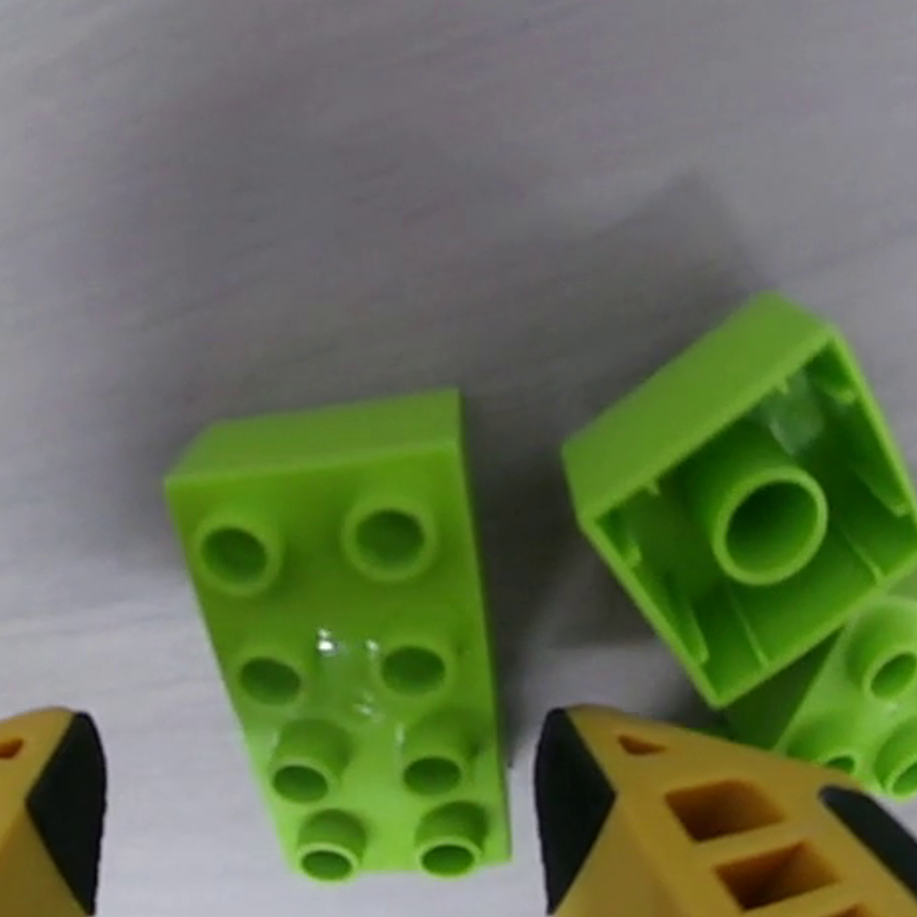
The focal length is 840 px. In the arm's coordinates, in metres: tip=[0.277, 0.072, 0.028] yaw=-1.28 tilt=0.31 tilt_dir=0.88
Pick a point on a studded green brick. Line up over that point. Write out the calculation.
Studded green brick: pixel (346, 602)
Where the gripper would land: (353, 753)
Offset right in the image ≈ -0.001 m
Offset up in the image ≈ 0.022 m
Image right, in the arm's axes = (cos(yaw), sin(yaw)) = (cos(-1.28), sin(-1.28)) = (0.287, -0.958)
Image up, in the arm's axes = (-sin(yaw), cos(yaw)) = (0.958, 0.287)
Move = offset right × image right + offset up × image up = -0.001 × (0.287, -0.958) + 0.022 × (0.958, 0.287) = (0.021, 0.007) m
Goal = tip + move = (0.277, 0.072) + (0.021, 0.007) = (0.298, 0.079) m
Distance to move = √(0.021² + 0.007²) = 0.022 m
Already lined up (within 0.02 m)? 0.022 ≥ 0.02, so no
